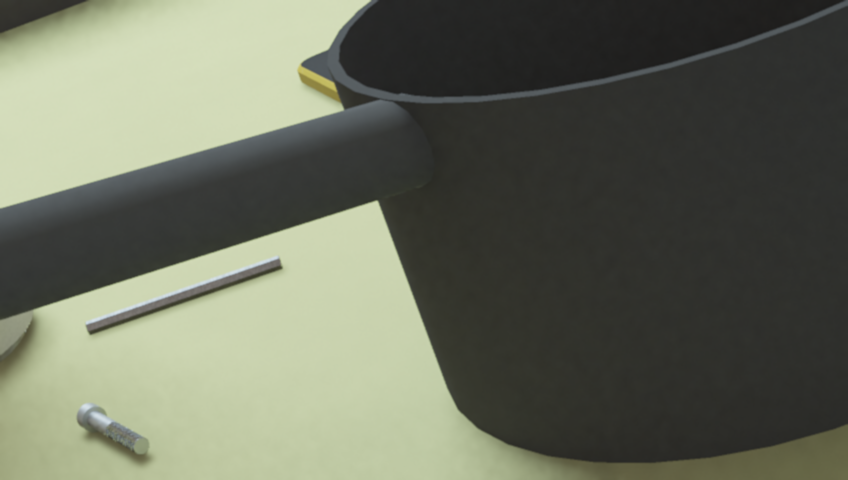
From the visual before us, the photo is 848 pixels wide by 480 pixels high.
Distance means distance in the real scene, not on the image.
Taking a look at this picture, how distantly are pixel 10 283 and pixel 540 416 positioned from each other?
138 mm

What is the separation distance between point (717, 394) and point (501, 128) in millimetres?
78

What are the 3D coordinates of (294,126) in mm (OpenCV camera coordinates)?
(-29, -25, 430)

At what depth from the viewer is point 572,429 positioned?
456 mm

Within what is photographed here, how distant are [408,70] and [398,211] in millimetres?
78

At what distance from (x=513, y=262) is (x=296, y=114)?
0.353 metres

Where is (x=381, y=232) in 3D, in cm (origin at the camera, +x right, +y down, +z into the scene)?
(-1.4, -0.2, 63.4)

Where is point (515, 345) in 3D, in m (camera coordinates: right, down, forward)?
(0.021, 0.025, 0.454)

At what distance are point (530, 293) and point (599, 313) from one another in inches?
0.68

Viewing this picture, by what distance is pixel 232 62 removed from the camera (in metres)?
0.882

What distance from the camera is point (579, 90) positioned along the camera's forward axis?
0.409 meters

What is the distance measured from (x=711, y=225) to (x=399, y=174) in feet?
0.232

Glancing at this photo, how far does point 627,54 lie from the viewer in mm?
573

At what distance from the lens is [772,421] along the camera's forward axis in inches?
17.22

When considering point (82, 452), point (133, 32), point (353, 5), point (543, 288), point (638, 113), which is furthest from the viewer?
point (133, 32)

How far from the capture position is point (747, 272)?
0.422 m

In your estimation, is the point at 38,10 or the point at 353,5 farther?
the point at 38,10

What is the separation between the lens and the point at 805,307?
426 millimetres

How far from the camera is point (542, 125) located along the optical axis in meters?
0.416

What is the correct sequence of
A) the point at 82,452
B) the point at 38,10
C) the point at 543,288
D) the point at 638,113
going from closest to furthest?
the point at 638,113
the point at 543,288
the point at 82,452
the point at 38,10

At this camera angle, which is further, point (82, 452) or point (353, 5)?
point (353, 5)

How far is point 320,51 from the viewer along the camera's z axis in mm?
854

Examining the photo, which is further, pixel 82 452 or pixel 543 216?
pixel 82 452
